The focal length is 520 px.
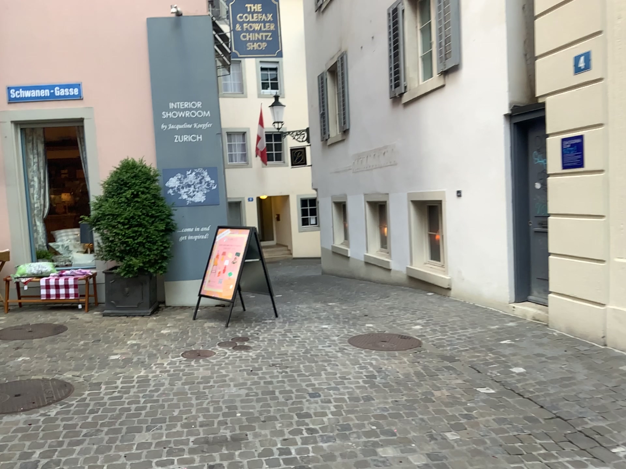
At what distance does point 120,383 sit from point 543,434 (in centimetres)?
281

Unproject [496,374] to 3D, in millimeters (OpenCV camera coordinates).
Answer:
(1420, 1047, 3930)

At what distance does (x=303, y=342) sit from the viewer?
16.0 ft

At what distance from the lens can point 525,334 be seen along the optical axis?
4.95 m

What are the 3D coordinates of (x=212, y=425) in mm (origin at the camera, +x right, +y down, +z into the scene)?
(-557, 1117, 3062)

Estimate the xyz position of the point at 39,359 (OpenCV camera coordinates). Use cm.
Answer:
(-227, 105, 441)

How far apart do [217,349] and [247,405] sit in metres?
1.36

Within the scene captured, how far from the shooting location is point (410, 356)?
14.5 ft

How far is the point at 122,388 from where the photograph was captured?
12.0 feet

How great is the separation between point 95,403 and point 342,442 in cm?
166

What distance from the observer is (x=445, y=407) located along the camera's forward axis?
3320 mm

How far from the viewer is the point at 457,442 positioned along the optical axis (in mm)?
2869

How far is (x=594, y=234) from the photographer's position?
4.52 metres

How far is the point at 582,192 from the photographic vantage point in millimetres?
4758

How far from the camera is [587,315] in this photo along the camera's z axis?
461 cm
